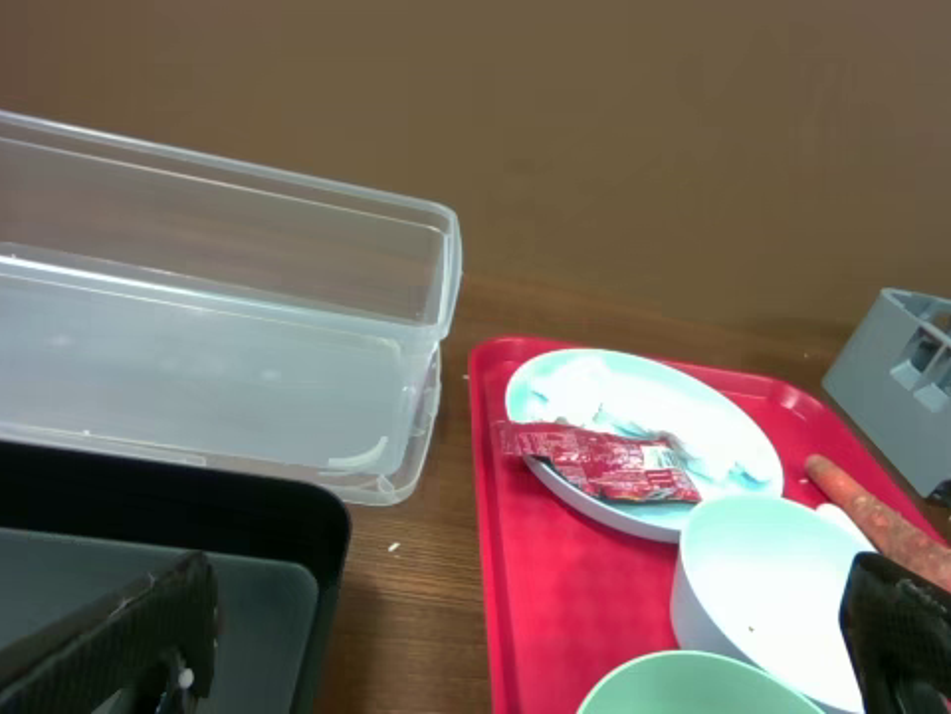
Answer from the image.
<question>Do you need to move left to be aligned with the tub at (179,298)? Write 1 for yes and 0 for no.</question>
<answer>1</answer>
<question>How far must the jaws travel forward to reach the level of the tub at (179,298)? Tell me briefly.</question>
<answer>I'd say 177 millimetres.</answer>
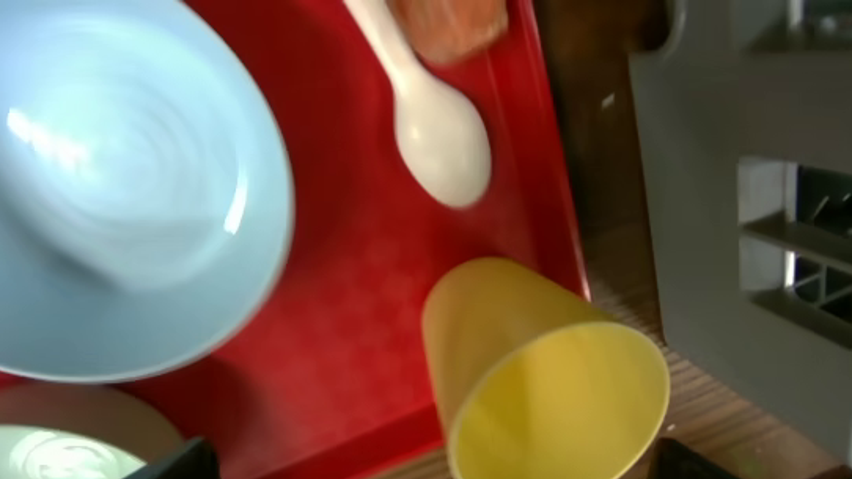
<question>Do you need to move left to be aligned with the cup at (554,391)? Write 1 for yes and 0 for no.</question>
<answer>0</answer>
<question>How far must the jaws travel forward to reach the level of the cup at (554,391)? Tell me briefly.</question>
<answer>I'd say 89 millimetres.</answer>
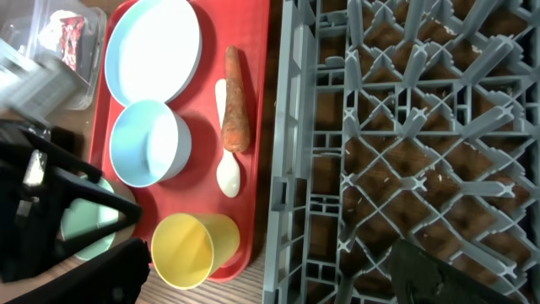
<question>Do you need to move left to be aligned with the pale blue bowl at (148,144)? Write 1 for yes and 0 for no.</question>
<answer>1</answer>
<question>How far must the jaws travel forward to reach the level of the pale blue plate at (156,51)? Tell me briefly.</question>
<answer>I'd say 378 millimetres.</answer>
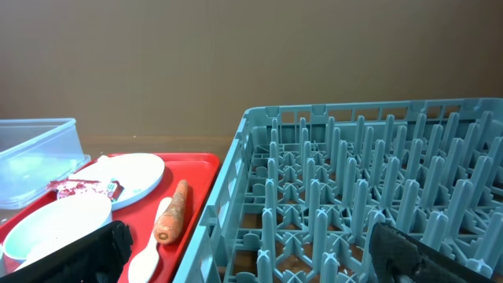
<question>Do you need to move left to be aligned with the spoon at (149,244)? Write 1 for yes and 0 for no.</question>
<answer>1</answer>
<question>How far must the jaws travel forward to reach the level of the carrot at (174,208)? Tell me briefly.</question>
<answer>I'd say 218 millimetres.</answer>
